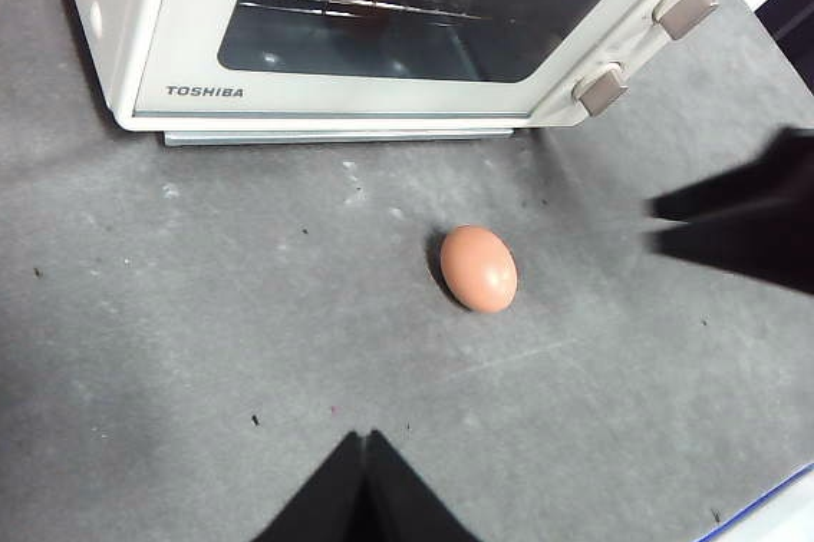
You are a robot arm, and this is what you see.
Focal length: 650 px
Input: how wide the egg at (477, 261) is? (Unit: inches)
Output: approximately 1.9 inches
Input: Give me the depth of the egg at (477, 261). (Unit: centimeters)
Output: approximately 40.8 centimeters
